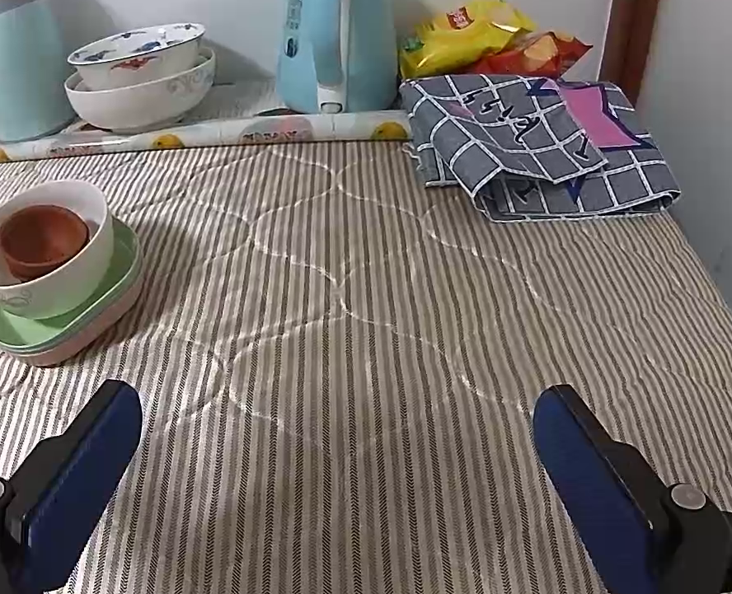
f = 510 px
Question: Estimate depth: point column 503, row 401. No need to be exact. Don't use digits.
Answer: thirty-two centimetres

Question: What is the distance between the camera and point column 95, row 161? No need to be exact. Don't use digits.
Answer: fifty-one centimetres

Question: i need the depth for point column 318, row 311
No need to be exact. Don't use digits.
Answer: thirty-seven centimetres

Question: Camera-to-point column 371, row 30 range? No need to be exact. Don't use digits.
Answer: fifty centimetres

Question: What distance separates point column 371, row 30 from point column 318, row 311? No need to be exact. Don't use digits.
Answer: thirty-three centimetres

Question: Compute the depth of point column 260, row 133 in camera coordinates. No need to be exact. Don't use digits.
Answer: fifty-one centimetres

